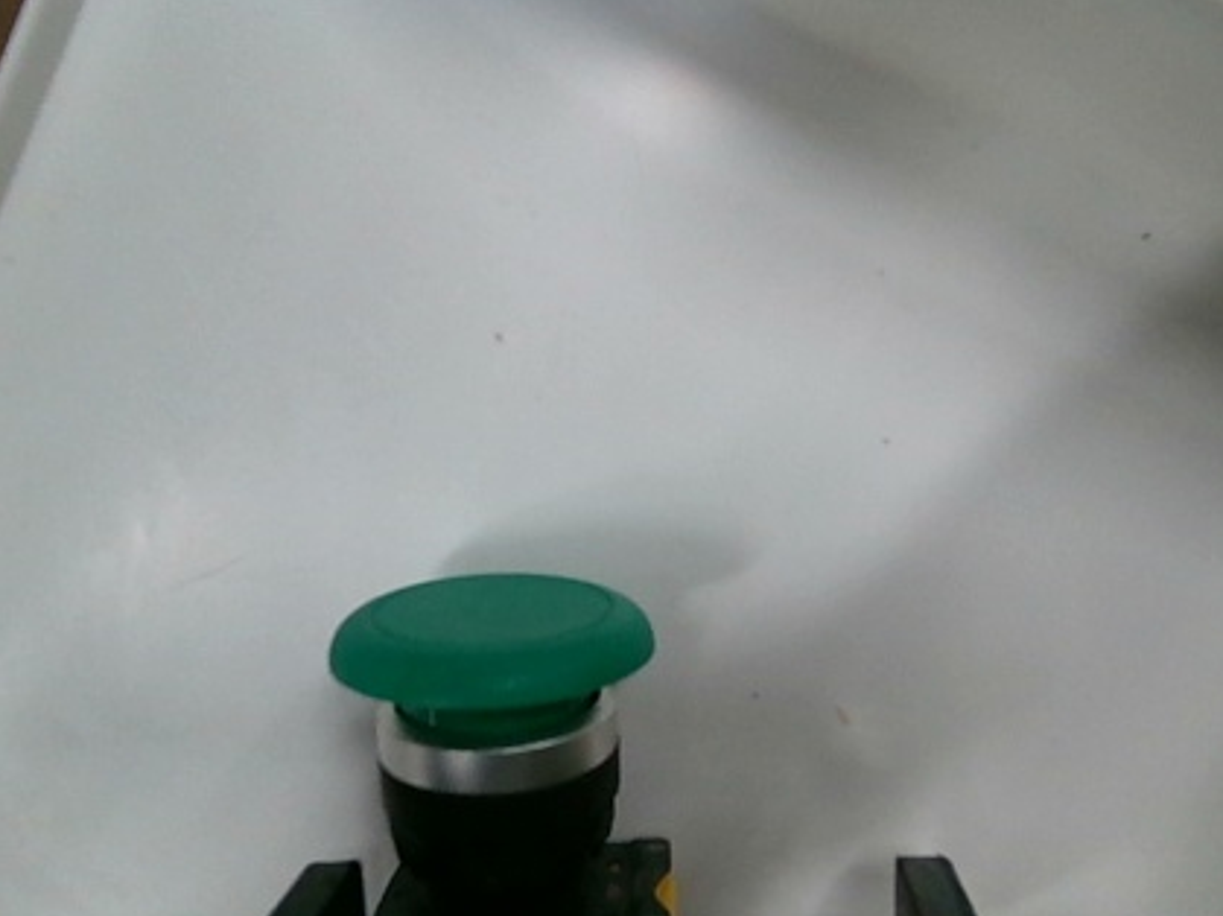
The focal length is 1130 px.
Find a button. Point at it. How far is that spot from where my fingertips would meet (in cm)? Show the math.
Where the fingertips would meet: at (630, 905), depth: about 16.4 cm
Button: at (494, 646), depth: about 14.1 cm
Forward = object depth - fingertip depth = 14.1 - 16.4 = -2.3 cm
Right of the fingertips: about -1.5 cm
Down from the fingertips: about -4.1 cm
Total distance = sqrt(forward^2 + right^2 + down^2) = sqrt((-2.3)^2 + (-1.5)^2 + (-4.1)^2) = 4.9 cm
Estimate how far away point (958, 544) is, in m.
0.201
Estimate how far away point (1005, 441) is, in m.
0.198
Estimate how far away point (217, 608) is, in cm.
21.0
